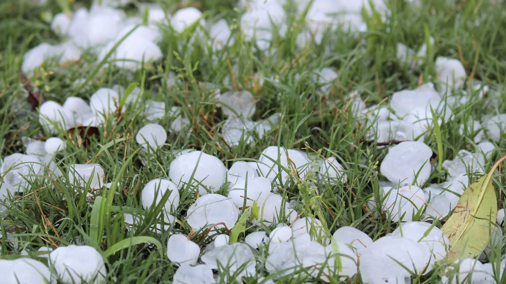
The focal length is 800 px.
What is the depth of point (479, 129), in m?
0.421
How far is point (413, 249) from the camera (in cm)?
33.7
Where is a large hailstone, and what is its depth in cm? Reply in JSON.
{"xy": [16, 281], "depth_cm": 32.0}
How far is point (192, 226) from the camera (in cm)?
36.1
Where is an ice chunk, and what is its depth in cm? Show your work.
Location: (198, 171)
Edge pixels: (169, 167), (225, 175)
Apparent size = sqrt((225 - 169)^2 + (175 - 167)^2) = 57 px
Physical size ≈ 2.7 cm
Distance from the camera = focal length * physical size / apparent size = 800 * 2.7 / 57 = 37.9 cm
